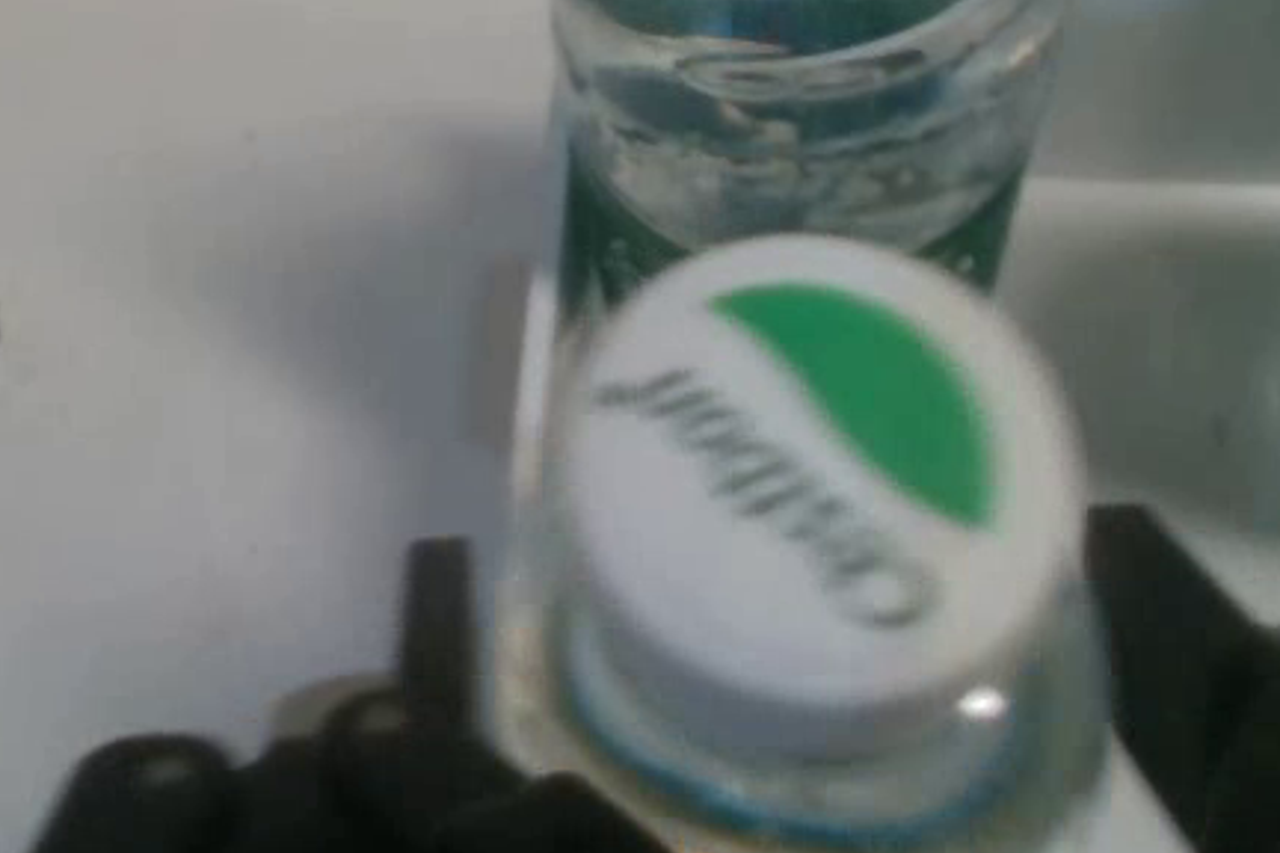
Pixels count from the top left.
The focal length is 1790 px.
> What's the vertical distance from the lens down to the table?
About 29.6 cm.
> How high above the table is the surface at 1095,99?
About 2.4 cm.
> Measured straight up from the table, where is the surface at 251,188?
About 0.0 cm.
